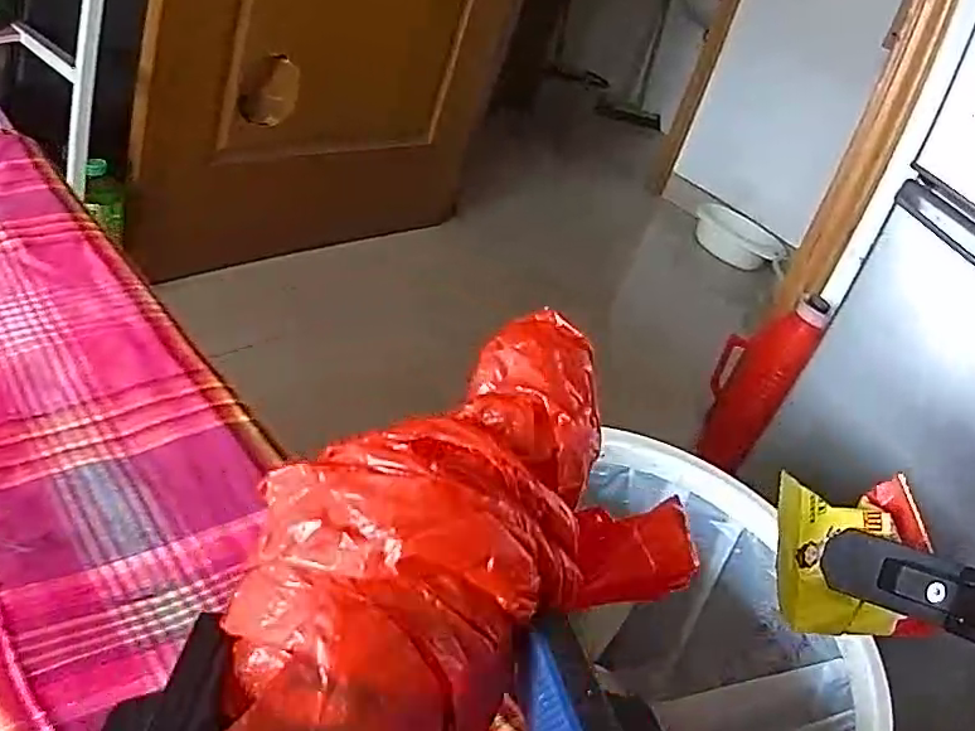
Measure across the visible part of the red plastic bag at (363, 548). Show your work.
Actual size ≈ 4.9 cm
Opposite edges: (288, 465), (499, 700)
Size in pixels = √((499 - 288)² + (700 - 465)²) = 316 px
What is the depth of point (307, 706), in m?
0.09
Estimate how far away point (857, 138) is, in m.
0.98
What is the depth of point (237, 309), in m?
1.25
